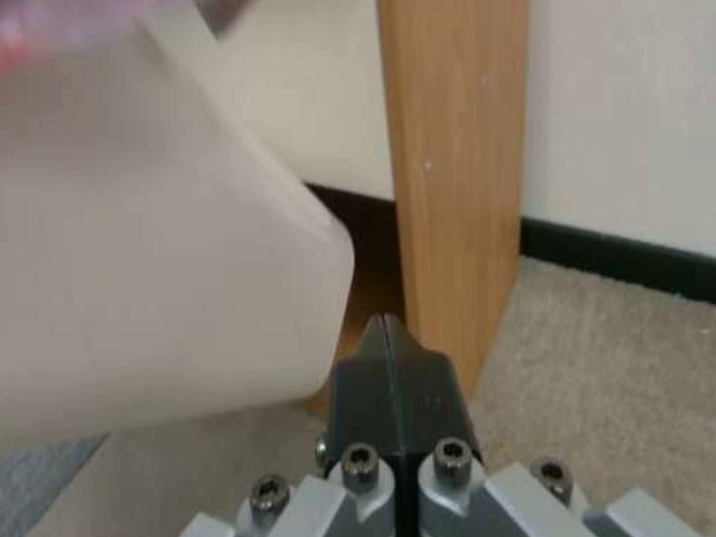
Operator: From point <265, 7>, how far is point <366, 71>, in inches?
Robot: about 3.4 inches
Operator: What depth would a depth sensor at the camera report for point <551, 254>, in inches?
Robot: about 29.5 inches
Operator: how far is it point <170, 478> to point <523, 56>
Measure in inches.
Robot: about 23.0 inches
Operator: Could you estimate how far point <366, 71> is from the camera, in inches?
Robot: about 13.2 inches
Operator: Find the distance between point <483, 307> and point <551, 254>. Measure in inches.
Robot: about 9.2 inches
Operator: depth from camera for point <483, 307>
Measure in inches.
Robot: about 22.9 inches
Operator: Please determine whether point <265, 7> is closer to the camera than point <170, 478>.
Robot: yes
